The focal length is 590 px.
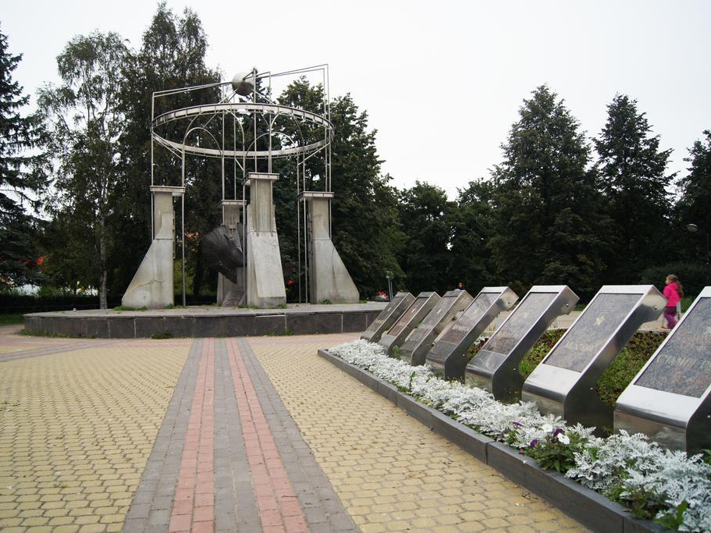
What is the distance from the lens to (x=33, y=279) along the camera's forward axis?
2870 cm

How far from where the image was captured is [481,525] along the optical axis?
391cm

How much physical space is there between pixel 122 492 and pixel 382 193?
31.6m

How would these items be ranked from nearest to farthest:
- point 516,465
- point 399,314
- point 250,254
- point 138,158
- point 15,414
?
1. point 516,465
2. point 15,414
3. point 399,314
4. point 250,254
5. point 138,158

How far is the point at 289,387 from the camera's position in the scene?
9.09m

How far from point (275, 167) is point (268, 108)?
43.0ft

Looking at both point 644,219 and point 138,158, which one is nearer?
point 138,158

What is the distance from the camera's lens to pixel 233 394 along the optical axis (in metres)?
8.46

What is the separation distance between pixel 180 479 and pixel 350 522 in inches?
63.6

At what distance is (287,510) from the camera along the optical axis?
4.12 m

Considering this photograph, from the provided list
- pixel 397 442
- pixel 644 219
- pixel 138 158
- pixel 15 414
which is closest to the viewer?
pixel 397 442

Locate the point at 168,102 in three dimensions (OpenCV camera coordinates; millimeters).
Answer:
(-10428, -9121, 32735)

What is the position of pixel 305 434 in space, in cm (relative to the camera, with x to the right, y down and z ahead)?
(-53, 177, 624)

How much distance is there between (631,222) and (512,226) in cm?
871

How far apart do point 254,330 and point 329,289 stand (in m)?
5.65

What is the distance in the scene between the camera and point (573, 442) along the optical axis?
437 centimetres

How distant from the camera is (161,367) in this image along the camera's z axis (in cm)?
1132

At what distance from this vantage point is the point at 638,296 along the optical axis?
5410 mm

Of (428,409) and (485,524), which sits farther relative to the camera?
(428,409)

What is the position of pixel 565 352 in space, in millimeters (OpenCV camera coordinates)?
(2012, 824, 5758)

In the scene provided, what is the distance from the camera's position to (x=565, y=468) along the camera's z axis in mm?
4245

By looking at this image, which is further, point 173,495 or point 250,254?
point 250,254

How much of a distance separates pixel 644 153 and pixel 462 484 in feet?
131
